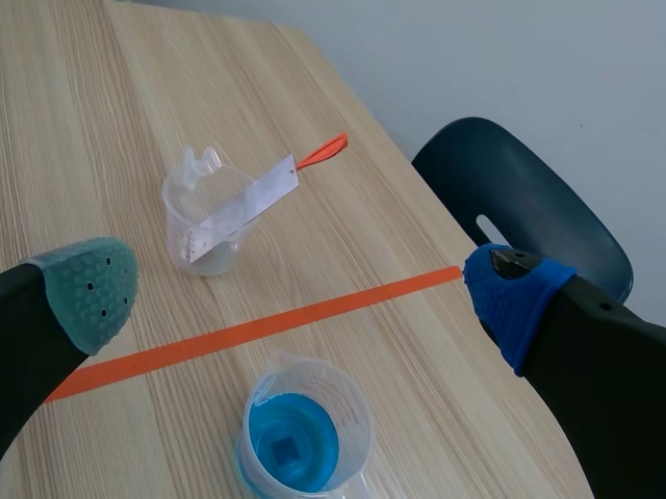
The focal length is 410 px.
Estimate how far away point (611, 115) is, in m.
0.91
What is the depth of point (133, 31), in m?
0.65
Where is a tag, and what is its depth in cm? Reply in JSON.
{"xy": [278, 181], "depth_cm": 38.4}
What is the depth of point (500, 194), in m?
0.74
